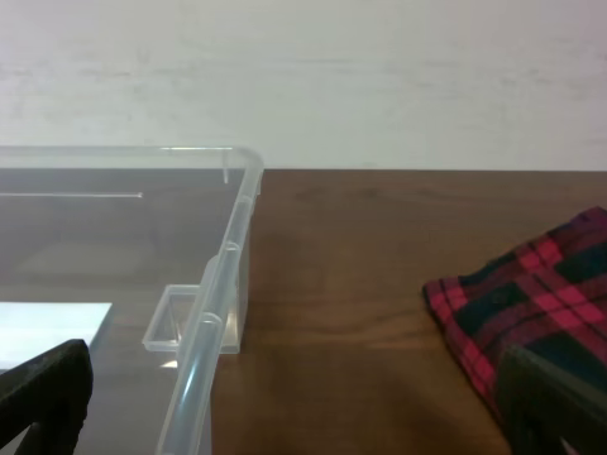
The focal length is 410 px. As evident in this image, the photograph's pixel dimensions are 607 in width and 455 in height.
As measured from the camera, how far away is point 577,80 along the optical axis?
0.555 meters

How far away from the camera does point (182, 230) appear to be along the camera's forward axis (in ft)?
1.083

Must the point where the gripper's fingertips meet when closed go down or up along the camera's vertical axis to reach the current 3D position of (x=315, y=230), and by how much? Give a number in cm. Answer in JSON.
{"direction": "up", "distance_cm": 3.1}

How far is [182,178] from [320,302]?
16.0 cm

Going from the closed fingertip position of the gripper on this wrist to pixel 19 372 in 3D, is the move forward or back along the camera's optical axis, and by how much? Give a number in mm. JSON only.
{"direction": "back", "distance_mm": 22}

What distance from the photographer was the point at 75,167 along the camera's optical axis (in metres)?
0.305

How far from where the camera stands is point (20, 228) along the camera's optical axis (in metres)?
0.334

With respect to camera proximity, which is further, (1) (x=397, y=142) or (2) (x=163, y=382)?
(1) (x=397, y=142)

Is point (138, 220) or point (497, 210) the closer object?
point (138, 220)

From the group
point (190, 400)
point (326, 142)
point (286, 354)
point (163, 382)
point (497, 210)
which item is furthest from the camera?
point (326, 142)

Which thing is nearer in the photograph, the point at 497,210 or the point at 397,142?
the point at 497,210

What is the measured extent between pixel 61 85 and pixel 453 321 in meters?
0.554

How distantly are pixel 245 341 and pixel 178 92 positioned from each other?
370 millimetres

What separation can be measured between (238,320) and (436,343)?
0.518 feet

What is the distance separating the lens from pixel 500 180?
1.952 feet

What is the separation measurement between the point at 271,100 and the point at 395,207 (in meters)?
0.221

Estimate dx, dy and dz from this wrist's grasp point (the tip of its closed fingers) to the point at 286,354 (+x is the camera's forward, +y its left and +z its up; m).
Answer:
(0.221, 0.010, -0.063)

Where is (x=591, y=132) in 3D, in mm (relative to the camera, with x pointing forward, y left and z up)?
(593, -412, 137)

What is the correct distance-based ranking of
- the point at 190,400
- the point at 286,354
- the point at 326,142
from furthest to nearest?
the point at 326,142 > the point at 286,354 > the point at 190,400

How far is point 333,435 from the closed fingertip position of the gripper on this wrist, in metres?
0.193

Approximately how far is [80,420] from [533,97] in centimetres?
64.0

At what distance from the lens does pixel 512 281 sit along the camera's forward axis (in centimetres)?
29.0

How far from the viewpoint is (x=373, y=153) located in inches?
23.75

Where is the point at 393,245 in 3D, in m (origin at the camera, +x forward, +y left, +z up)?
(0.447, -0.097, -0.020)

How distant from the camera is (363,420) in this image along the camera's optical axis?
10.59 inches

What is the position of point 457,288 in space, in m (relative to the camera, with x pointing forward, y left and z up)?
(0.324, -0.120, -0.048)

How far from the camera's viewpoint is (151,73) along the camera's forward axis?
0.530 metres
